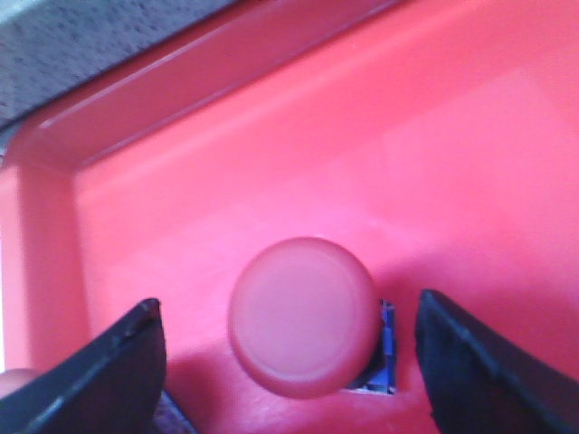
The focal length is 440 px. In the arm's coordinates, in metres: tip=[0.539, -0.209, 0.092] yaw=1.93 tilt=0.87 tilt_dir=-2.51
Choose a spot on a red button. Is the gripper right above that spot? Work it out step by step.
Red button: at (304, 309)
Going straight down, the gripper lands at: (297, 328)
Offset right in the image ~ 0.005 m
Offset up in the image ~ 0.002 m
Image right, in the arm's axes = (cos(yaw), sin(yaw)) = (cos(1.93), sin(1.93)) = (-0.352, 0.936)
Image up, in the arm's axes = (-sin(yaw), cos(yaw)) = (-0.936, -0.352)
Move = offset right * image right + offset up * image up = 0.005 * (-0.352, 0.936) + 0.002 * (-0.936, -0.352) = (-0.004, 0.004) m
Goal = tip + move = (0.539, -0.209) + (-0.004, 0.004) = (0.535, -0.205) m
Length of the move = sqrt((-0.004)**2 + 0.004**2) = 0.006 m
Lined up (within 0.02 m)? 0.006 < 0.02, so yes
